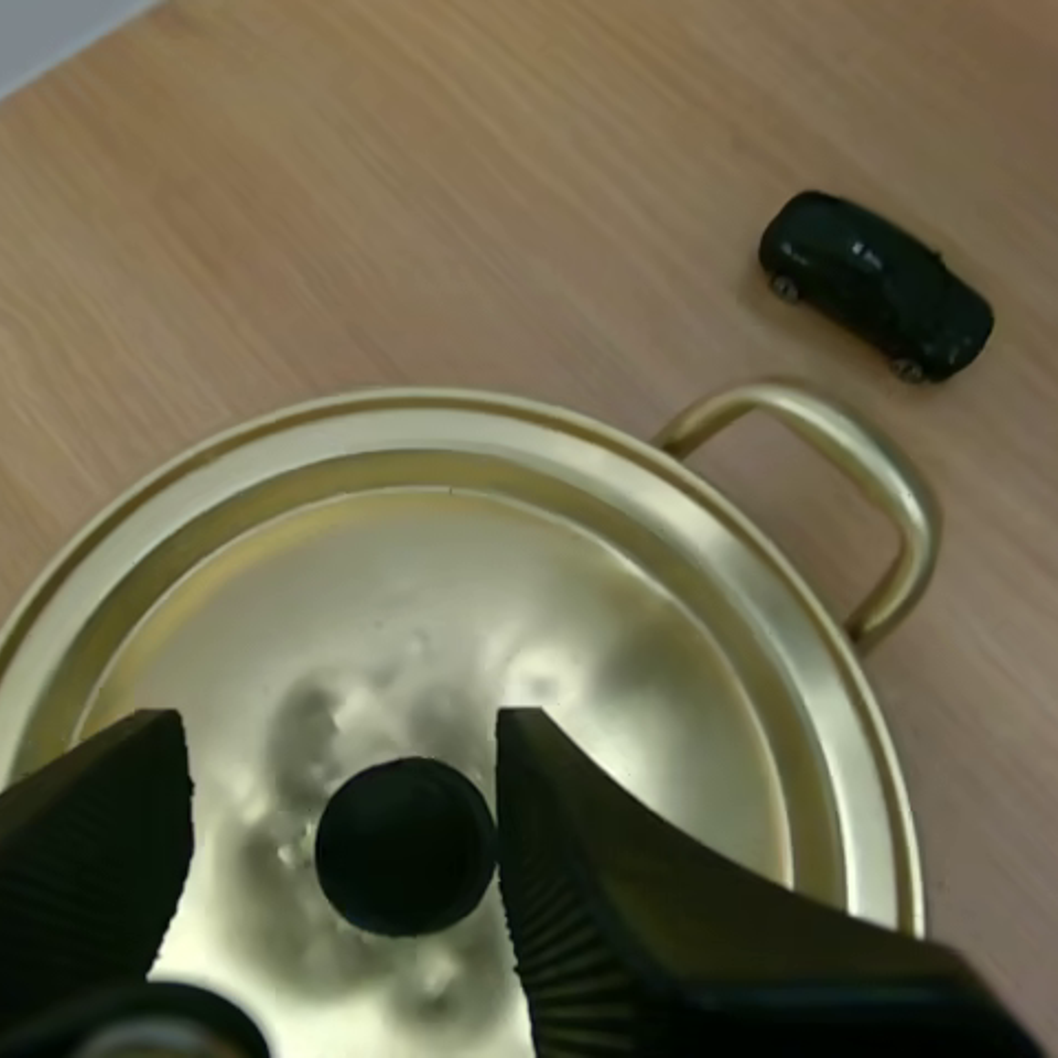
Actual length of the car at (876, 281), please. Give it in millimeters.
Around 67mm.

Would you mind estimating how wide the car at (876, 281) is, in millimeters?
Around 30mm.

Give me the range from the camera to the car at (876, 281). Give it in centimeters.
Around 23.6cm.

